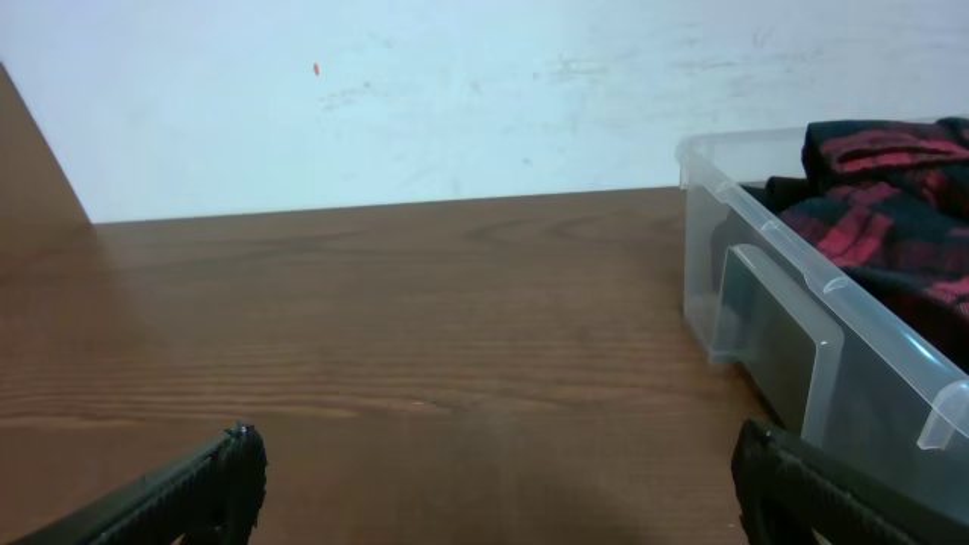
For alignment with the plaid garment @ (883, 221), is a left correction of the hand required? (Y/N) N.
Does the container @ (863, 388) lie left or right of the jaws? Right.
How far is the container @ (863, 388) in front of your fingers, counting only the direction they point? 3.6in.
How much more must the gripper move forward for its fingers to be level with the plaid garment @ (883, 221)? 5.8in.
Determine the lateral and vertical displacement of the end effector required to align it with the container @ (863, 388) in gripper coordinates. 6.2in right and 2.4in down.
